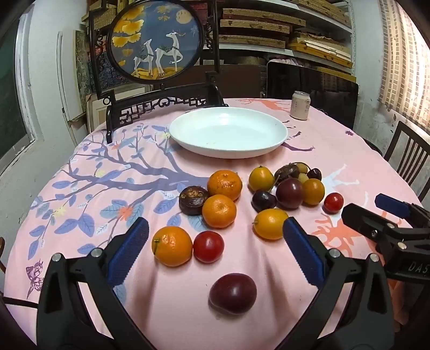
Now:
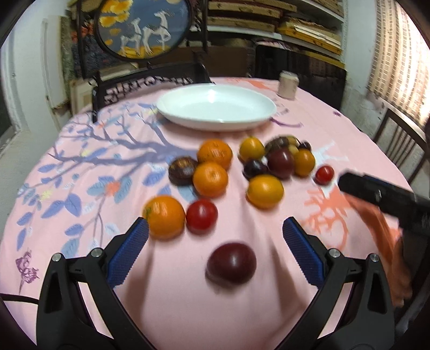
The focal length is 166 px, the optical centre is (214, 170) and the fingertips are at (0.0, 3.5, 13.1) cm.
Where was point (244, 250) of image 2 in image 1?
[246, 282]
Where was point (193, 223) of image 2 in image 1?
[200, 253]
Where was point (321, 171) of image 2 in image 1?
[330, 200]
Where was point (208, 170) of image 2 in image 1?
[216, 203]
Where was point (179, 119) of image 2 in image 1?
[192, 146]
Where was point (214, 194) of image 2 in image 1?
[222, 226]
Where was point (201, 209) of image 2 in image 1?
[208, 241]
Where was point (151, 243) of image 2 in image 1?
[158, 266]
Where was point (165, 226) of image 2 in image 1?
[173, 255]
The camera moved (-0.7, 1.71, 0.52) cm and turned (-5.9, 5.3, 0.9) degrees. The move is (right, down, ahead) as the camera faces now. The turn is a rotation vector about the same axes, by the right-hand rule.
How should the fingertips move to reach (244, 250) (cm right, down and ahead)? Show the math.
Match in image 1: (246, 282)
Lens distortion: too large to triangulate
Depth: about 10.7 cm
Right of the camera: about 2.1 cm
Down from the camera: about 5.7 cm
Offset = (right, down, depth) - fingertips = (2.1, 5.7, 10.7) - (0.0, 3.5, 13.1) = (2.1, 2.2, -2.4) cm
Would closing now pinch that exact spot? maybe
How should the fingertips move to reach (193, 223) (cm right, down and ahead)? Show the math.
Match in image 1: (200, 253)
Lens distortion: too large to triangulate
Depth: about 14.2 cm
Right of the camera: about -1.9 cm
Down from the camera: about 4.7 cm
Offset = (right, down, depth) - fingertips = (-1.9, 4.7, 14.2) - (0.0, 3.5, 13.1) = (-1.9, 1.2, 1.1) cm
Would closing now pinch that exact spot? maybe
